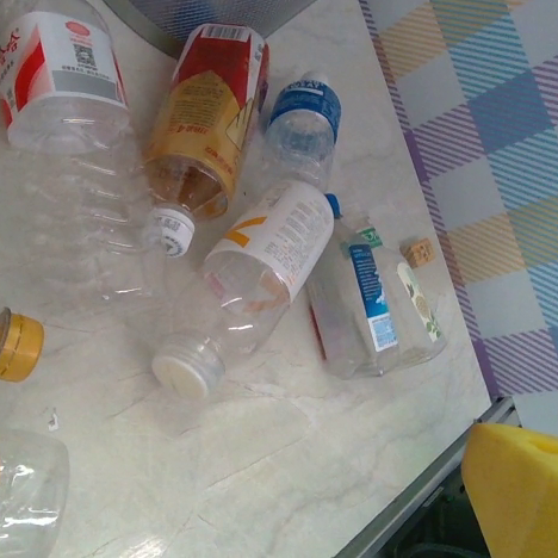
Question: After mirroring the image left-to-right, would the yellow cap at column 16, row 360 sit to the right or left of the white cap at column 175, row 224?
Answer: Right.

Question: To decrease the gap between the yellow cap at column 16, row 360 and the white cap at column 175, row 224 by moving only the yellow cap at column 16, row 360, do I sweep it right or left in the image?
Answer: Right.

